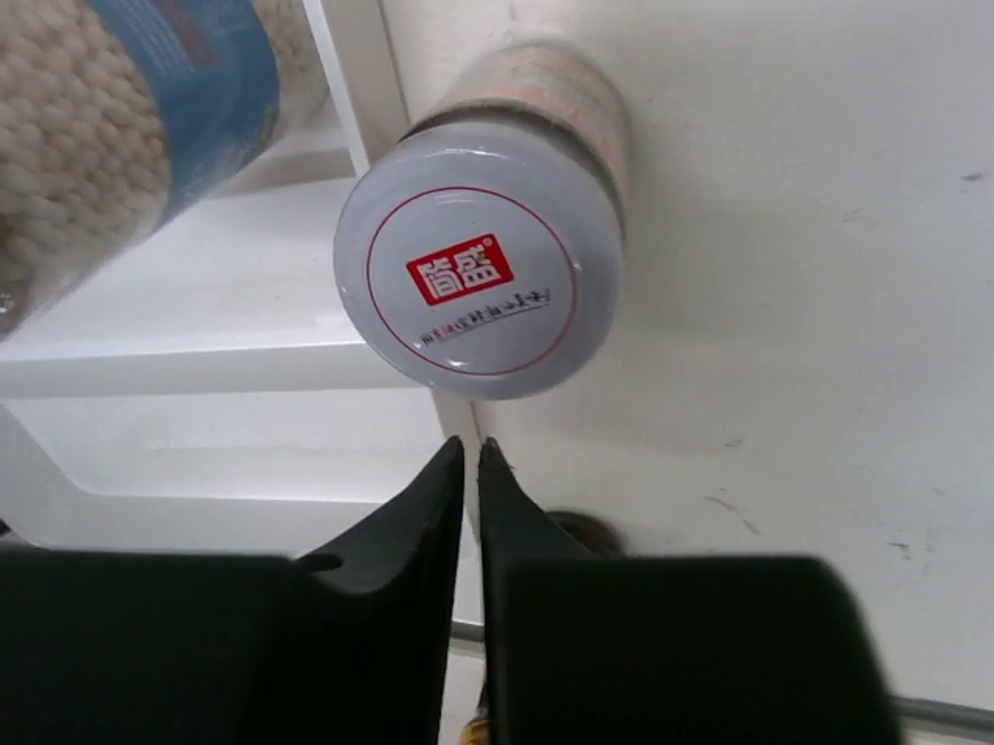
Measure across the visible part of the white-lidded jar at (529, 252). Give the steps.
Real size ≈ 5.6 cm
Opposite edges: (409, 135), (608, 329)
Apparent size = sqrt((608 - 409)^2 + (329 - 135)^2) = 278 px
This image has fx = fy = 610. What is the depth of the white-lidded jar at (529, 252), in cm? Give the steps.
Depth = focal length * real size / apparent size = 610 * 5.6 / 278 = 12.3 cm
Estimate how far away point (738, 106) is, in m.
0.180
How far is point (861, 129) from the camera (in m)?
0.178
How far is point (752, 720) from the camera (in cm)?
2.9
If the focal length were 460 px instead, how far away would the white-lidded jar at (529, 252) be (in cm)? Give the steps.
Depth = focal length * real size / apparent size = 460 * 5.6 / 278 = 9.3 cm
